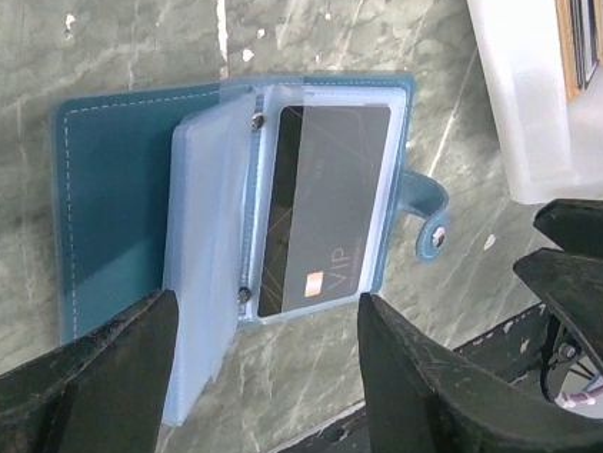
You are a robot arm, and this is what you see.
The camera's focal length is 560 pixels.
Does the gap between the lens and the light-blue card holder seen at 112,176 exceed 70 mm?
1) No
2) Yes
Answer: 2
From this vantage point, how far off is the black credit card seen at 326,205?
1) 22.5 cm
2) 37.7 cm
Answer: 1
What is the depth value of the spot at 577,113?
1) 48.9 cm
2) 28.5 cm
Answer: 2
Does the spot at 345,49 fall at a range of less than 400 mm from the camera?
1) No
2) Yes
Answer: 2
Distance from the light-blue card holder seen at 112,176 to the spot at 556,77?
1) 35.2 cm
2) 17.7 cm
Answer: 2
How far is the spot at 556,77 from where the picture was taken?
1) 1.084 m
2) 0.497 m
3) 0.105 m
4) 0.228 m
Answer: 4
